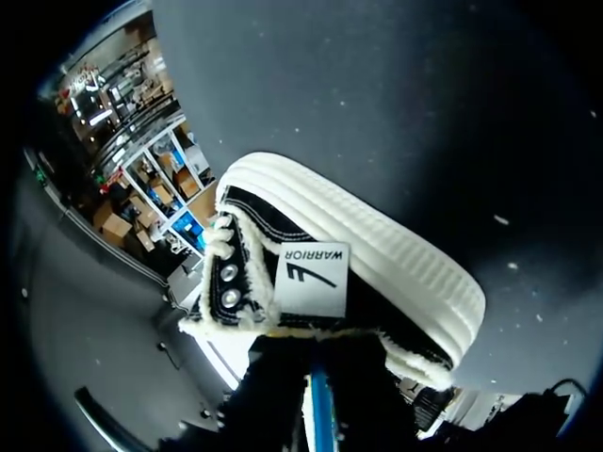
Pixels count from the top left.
Operator: how far away is the spot at (478, 311) from the camera in this shot
Robot: 0.066 meters
Operator: I'd like the distance from the camera to the spot at (223, 362).
Robot: 2.868 meters
Operator: What's the straight distance from the spot at (212, 276) over to the spot at (479, 256)?
Robot: 0.140 meters
